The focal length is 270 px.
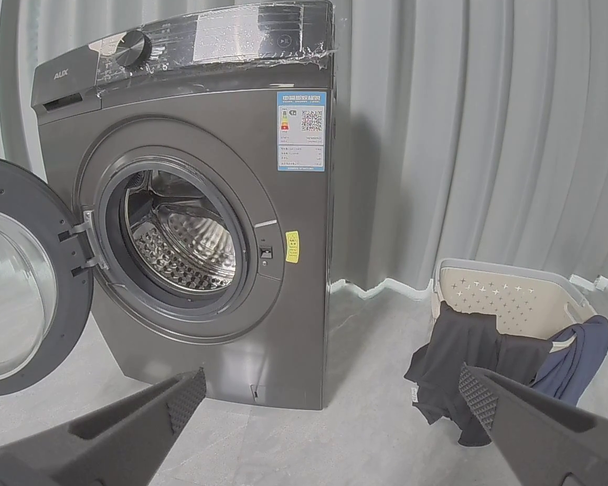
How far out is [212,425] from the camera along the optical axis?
609mm

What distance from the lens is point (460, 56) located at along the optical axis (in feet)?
2.248

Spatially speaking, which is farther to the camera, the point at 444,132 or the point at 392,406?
the point at 444,132

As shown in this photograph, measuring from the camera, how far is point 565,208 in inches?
36.20

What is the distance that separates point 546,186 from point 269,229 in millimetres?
1178

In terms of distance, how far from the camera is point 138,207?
635 mm

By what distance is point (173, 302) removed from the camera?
0.557 meters

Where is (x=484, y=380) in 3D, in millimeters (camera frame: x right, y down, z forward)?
(63, 49, 78)

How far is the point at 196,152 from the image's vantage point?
1.313ft

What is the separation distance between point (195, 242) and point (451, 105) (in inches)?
36.90

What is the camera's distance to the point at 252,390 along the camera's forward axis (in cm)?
62.0

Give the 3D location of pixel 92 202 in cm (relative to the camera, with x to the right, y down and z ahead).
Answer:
(-42.5, -7.7, 47.0)

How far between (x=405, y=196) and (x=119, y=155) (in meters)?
0.931

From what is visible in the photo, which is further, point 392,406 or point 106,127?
point 392,406

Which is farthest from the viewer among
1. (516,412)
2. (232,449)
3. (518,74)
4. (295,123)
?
(518,74)

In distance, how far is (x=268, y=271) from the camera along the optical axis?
468 millimetres

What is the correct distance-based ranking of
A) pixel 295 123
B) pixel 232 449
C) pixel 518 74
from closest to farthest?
pixel 295 123
pixel 232 449
pixel 518 74

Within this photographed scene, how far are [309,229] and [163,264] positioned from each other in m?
0.433

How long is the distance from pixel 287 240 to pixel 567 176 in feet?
3.901

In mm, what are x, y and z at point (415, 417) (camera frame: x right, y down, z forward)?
(284, 462, 606)

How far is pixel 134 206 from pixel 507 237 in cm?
130.8

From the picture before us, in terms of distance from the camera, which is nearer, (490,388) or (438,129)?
(490,388)

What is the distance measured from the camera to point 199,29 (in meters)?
0.310
